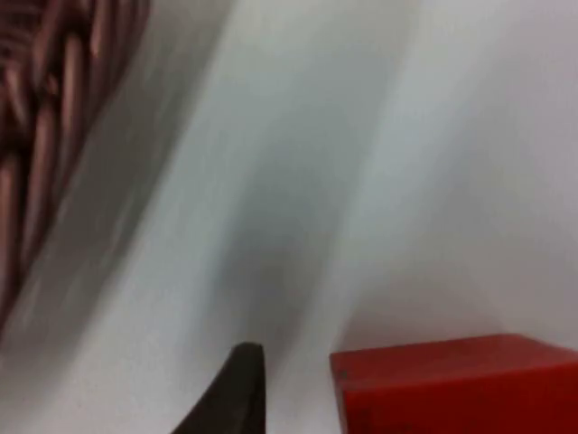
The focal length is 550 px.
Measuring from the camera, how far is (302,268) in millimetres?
146

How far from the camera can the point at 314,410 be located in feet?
0.47

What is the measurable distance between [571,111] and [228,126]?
0.299 ft

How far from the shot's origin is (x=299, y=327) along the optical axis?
0.14m

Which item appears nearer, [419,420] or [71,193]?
[419,420]

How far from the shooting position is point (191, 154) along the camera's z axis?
0.15 metres

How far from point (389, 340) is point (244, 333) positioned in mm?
38

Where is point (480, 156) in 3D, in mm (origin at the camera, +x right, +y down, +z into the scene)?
(51, -20, 146)

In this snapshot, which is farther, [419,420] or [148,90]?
[148,90]

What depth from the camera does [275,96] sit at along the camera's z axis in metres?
0.15

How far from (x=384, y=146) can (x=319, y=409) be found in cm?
7.1

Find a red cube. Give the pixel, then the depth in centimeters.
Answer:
(461,384), 9.6 centimeters

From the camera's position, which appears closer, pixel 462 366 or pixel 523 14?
pixel 462 366

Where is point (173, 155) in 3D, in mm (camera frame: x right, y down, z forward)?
(-31, -21, 150)

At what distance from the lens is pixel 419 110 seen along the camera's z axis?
0.15 meters

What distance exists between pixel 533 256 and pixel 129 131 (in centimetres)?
11.2

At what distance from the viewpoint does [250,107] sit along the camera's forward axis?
0.494ft

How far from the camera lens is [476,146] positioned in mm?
147
